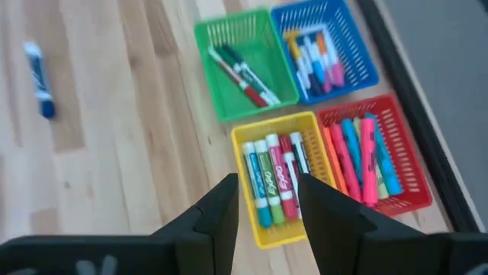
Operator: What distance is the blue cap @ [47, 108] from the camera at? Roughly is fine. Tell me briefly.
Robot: Roughly 36 cm.
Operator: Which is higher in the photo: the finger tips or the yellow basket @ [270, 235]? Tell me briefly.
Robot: The finger tips are higher in the photo.
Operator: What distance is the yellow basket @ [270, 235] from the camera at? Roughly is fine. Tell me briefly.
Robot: Roughly 31 cm.
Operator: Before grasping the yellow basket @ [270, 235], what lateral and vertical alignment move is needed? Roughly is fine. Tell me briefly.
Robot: Roughly 2 cm to the right and 17 cm down.
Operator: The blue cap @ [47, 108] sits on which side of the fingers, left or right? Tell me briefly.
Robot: The blue cap @ [47, 108]? left.
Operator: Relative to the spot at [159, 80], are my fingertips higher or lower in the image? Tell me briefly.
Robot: The fingertips are lower in the image.
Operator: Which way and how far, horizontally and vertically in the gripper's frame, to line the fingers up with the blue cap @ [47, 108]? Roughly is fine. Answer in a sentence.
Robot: To center the blue cap @ [47, 108] on the tool axis, the gripper moves 30 cm to the left and 3 cm down.
